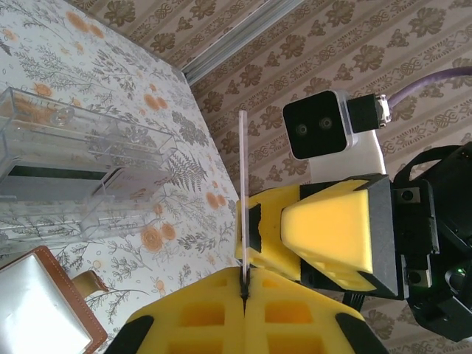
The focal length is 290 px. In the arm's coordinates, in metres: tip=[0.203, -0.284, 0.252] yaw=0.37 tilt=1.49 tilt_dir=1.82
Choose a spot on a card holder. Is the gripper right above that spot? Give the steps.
Card holder: pixel (40, 310)
Going straight down, the gripper lands: below the image
Gap right in the image ≈ 0.014 m
Gap up in the image ≈ 0.067 m
Image right, in the arm's axes = (cos(yaw), sin(yaw)) = (cos(0.37), sin(0.37)) = (0.932, 0.362)
Image up, in the arm's axes = (-sin(yaw), cos(yaw)) = (-0.362, 0.932)
Move = gap right · image right + gap up · image up = 0.014 · (0.932, 0.362) + 0.067 · (-0.362, 0.932) = (-0.011, 0.068) m
Target = tip + move = (0.203, -0.284) + (-0.011, 0.068) = (0.192, -0.216) m
Length of the move = √((-0.011)² + 0.068²) = 0.069 m
Lined up (within 0.02 m)? 0.069 ≥ 0.02, so no
